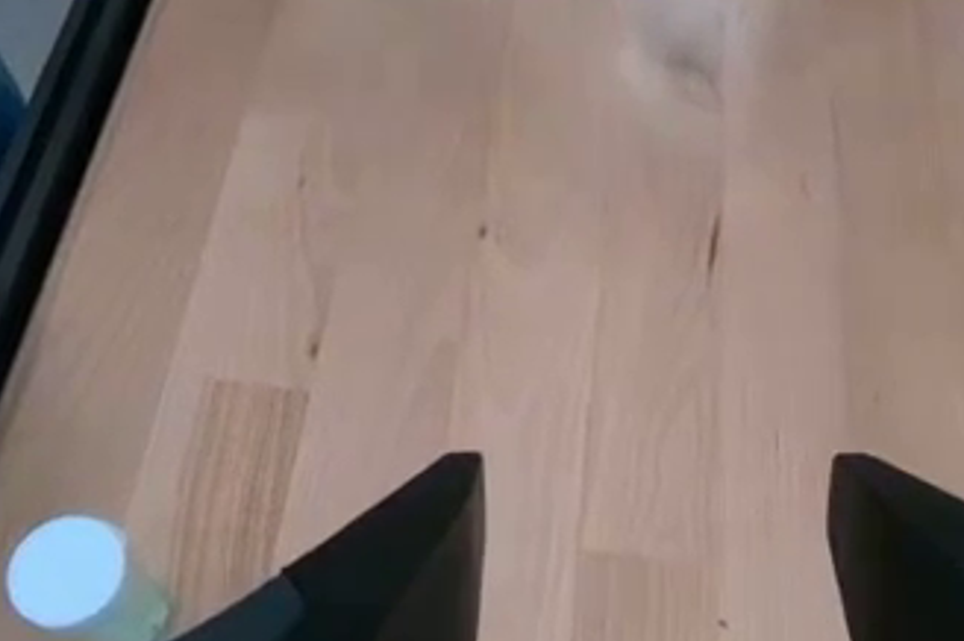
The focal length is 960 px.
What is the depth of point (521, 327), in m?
0.344
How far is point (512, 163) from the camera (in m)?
0.376
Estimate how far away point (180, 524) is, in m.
0.298
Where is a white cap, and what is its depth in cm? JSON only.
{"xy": [69, 566], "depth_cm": 22.9}
